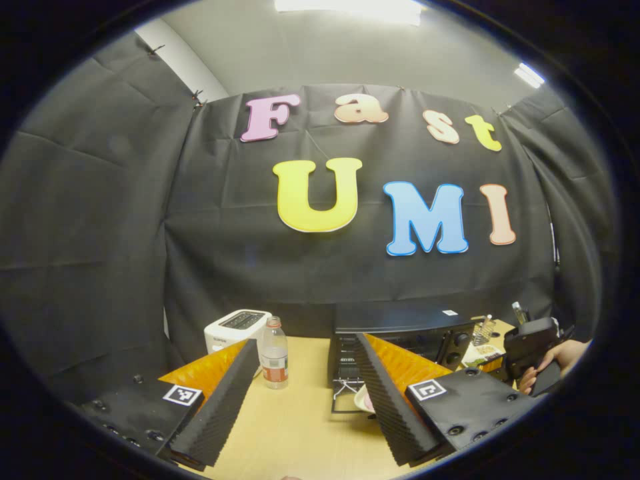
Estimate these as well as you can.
<question>Let me know the depth of pixel <432, 344>. Use m. Roughly is fine.</question>
<answer>Roughly 0.42 meters</answer>
<question>How far from the camera would you say pixel <279, 335> is in m? Roughly is fine.</question>
<answer>Roughly 0.42 meters</answer>
<question>Along the viewing direction, how far away is pixel <213, 384> in m? Roughly is fine.</question>
<answer>Roughly 0.07 meters</answer>
<question>Straight-line distance, pixel <304, 297> to pixel <432, 344> in m? Roughly is fine.</question>
<answer>Roughly 0.49 meters</answer>
<question>What's the range from the camera to pixel <304, 297> in m? Roughly is fine.</question>
<answer>Roughly 0.76 meters</answer>
